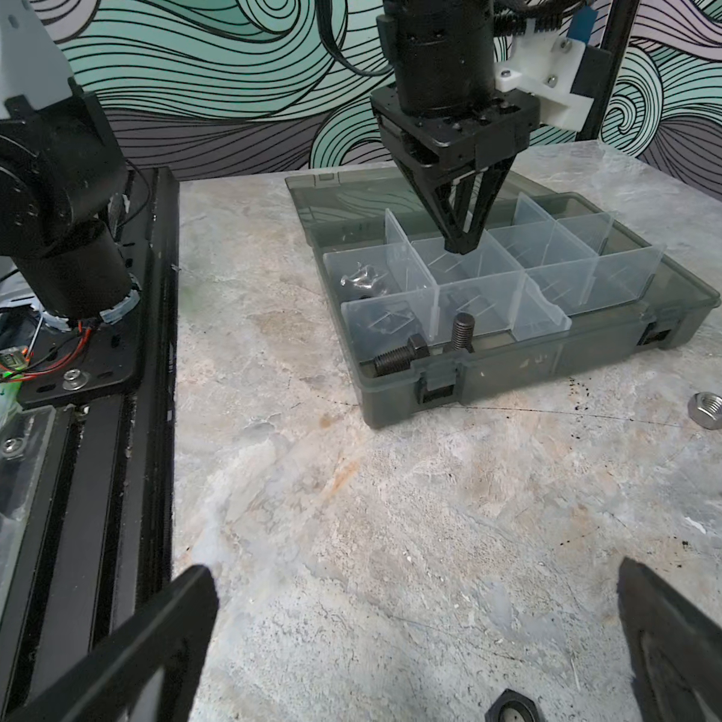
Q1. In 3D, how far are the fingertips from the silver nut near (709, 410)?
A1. 292 mm

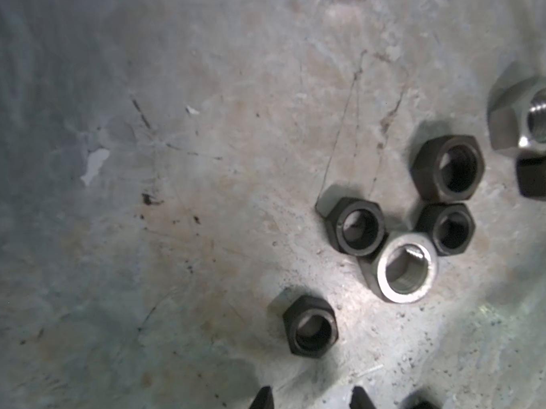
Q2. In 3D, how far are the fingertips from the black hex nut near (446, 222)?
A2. 79 mm

